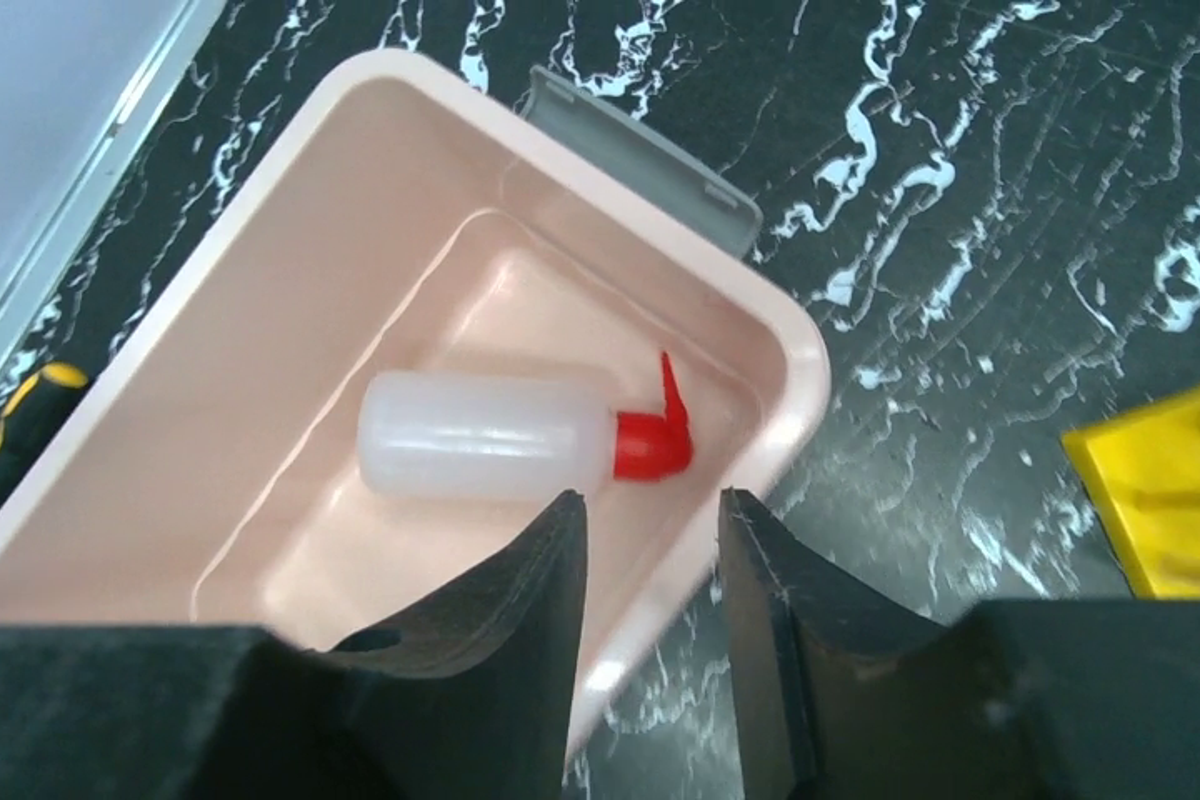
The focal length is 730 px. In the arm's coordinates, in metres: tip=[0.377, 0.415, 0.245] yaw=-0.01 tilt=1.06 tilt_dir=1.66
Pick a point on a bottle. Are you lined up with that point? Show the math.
Bottle: pixel (482, 437)
Going straight down, the gripper lands at: (718, 517)
Gap right in the image ≈ -0.103 m
Gap up in the image ≈ 0.038 m
Image right, in the arm's axes = (cos(yaw), sin(yaw)) = (cos(-0.01), sin(-0.01)) = (1.000, -0.010)
Image up, in the arm's axes = (-sin(yaw), cos(yaw)) = (0.010, 1.000)
Move = gap right × image right + gap up × image up = -0.103 × (1.000, -0.010) + 0.038 × (0.010, 1.000) = (-0.103, 0.039) m
New position = tip + move = (0.377, 0.415) + (-0.103, 0.039) = (0.274, 0.454) m
Length of the move = √((-0.103)² + 0.039²) = 0.110 m
Lined up (within 0.02 m)? 0.110 ≥ 0.02, so no
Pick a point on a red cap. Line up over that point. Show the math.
Red cap: pixel (654, 434)
Going straight down, the gripper lands at: (718, 517)
Gap right in the image ≈ -0.025 m
Gap up in the image ≈ 0.039 m
Image right, in the arm's axes = (cos(yaw), sin(yaw)) = (cos(-0.01), sin(-0.01)) = (1.000, -0.010)
Image up, in the arm's axes = (-sin(yaw), cos(yaw)) = (0.010, 1.000)
Move = gap right × image right + gap up × image up = -0.025 × (1.000, -0.010) + 0.039 × (0.010, 1.000) = (-0.025, 0.039) m
New position = tip + move = (0.377, 0.415) + (-0.025, 0.039) = (0.352, 0.454) m
Length of the move = √((-0.025)² + 0.039²) = 0.046 m
Lined up to begin with (within 0.02 m)? 0.046 ≥ 0.02, so no
